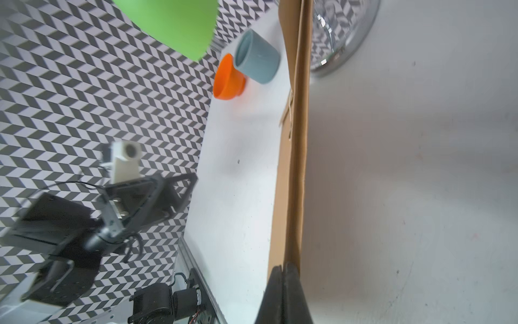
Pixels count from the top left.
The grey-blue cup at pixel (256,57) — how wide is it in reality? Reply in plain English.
The grey-blue cup at pixel (256,57) is roughly 9.3 centimeters across.
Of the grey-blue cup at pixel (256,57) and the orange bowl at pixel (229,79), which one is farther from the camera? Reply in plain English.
Out of the orange bowl at pixel (229,79) and the grey-blue cup at pixel (256,57), the one further from the camera is the orange bowl.
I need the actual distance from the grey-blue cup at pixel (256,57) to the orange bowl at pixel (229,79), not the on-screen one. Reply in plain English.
The distance of the grey-blue cup at pixel (256,57) from the orange bowl at pixel (229,79) is about 11.3 centimeters.
